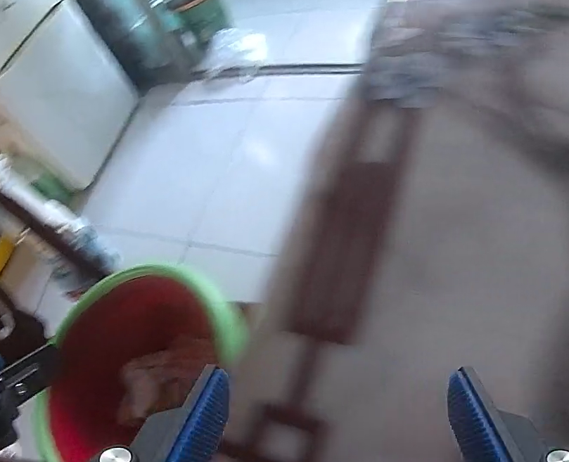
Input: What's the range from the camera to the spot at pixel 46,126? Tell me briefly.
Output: Roughly 136.2 cm.
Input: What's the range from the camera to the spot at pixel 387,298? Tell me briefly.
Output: Roughly 23.4 cm.
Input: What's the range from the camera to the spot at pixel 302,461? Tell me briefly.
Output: Roughly 20.4 cm.
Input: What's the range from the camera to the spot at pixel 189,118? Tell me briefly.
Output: Roughly 159.3 cm.
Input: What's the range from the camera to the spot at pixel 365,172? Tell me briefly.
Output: Roughly 28.2 cm.
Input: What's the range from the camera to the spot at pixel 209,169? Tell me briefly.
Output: Roughly 141.4 cm.
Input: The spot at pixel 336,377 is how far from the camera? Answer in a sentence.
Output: I'd estimate 22.1 cm.
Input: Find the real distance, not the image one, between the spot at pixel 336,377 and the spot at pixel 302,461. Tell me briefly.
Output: About 5.0 cm apart.
